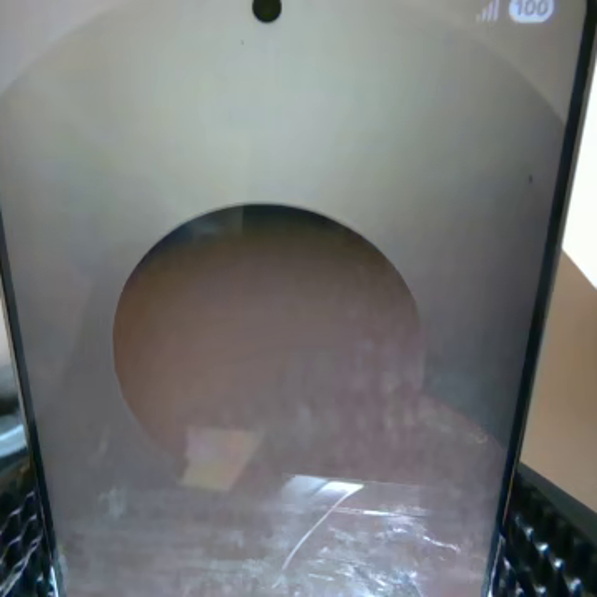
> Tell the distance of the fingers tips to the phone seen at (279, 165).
5.7 centimeters
